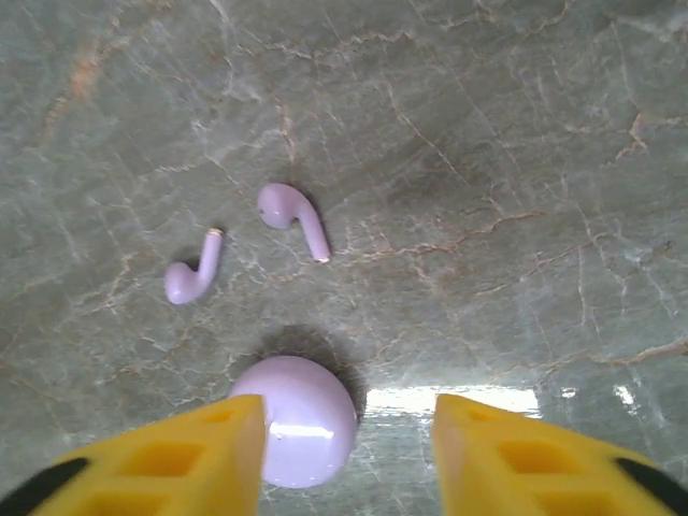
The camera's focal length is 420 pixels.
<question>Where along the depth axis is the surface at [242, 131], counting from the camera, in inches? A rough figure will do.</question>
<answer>Maybe 6 inches.</answer>
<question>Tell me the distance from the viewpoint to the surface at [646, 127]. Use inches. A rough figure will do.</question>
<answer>It's about 5 inches away.</answer>
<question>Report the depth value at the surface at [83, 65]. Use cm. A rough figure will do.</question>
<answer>The surface at [83, 65] sits about 16 centimeters away.</answer>
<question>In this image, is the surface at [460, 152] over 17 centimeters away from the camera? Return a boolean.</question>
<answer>False</answer>
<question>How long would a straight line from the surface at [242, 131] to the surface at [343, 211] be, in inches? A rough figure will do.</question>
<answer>About 2 inches.</answer>
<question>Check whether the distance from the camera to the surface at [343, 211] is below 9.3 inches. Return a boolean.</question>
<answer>True</answer>
